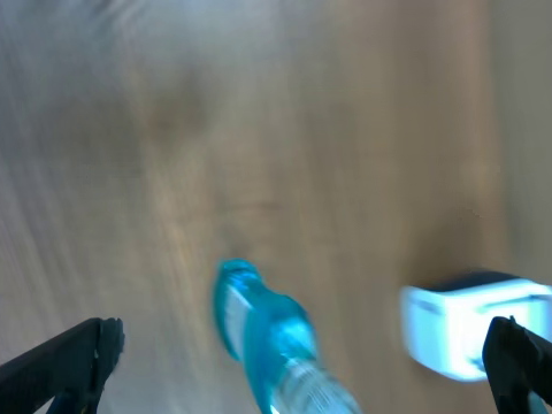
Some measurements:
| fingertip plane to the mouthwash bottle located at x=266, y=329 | 100 millimetres |
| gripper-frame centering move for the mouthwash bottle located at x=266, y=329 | left: 19 millimetres / down: 93 millimetres |
